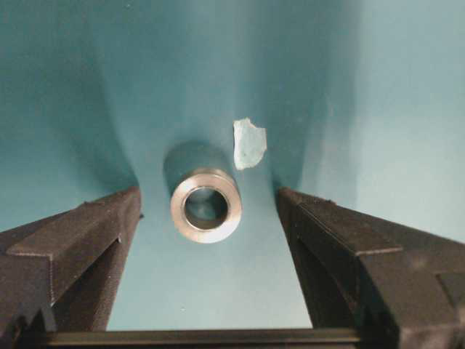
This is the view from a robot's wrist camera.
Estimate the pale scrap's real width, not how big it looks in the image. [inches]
~0.5 in
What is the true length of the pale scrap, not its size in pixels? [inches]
~0.7 in
